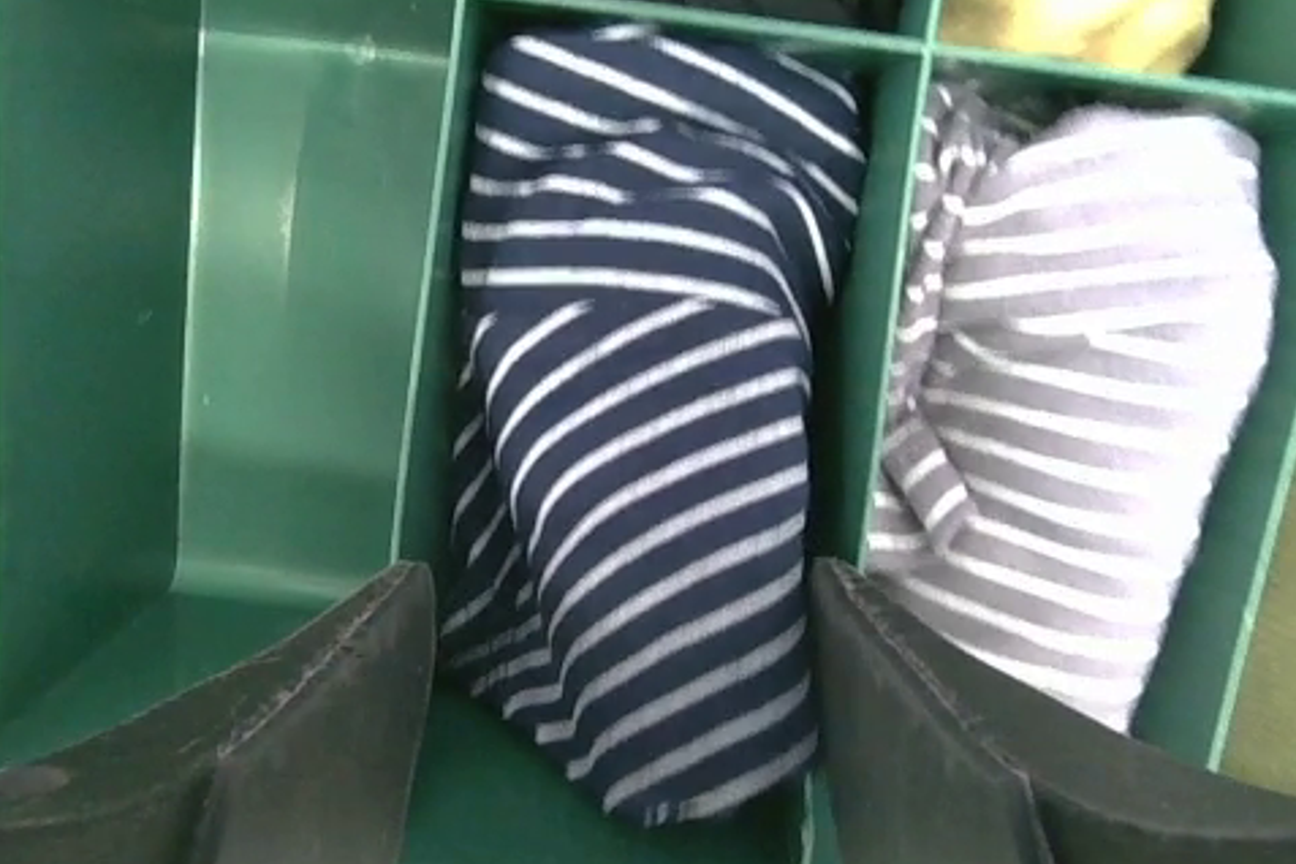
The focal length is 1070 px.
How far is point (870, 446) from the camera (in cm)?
14.0
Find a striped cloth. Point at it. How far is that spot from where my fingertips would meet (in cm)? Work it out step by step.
Where the fingertips would meet: at (618, 586), depth ≈ 14.9 cm
Striped cloth: at (661, 207), depth ≈ 14.3 cm
Ahead = object depth − fingertip depth = 14.3 − 14.9 = -0.6 cm
Right of the fingertips ≈ 0.6 cm
Down from the fingertips ≈ -5.2 cm
Distance = √(ahead² + right² + down²) = √((-0.6)² + 0.6² + (-5.2)²) = 5.3 cm
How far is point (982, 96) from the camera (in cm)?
14.9
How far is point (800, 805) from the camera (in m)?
0.152
